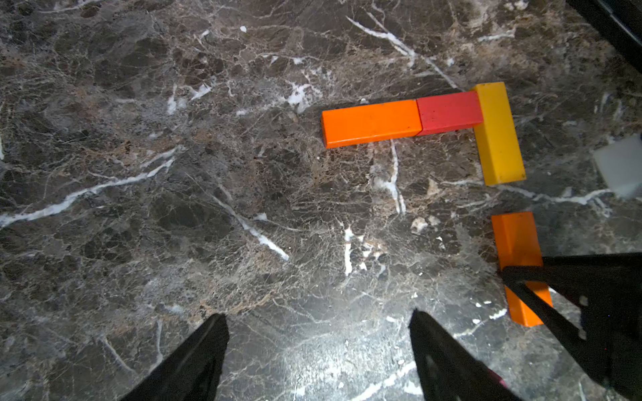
Question: How wide is the orange block at (371, 123), so I know how far to open the claw?
Answer: Maybe 3.1 centimeters.

Question: Roughly how long would you say the yellow bar is?
Answer: 9.0 centimeters, roughly.

Question: Check the length of the orange block at (371, 123).
Answer: Somewhere around 9.0 centimeters.

Question: Depth reading at the yellow bar?
Answer: It's roughly 20.9 centimeters from the lens.

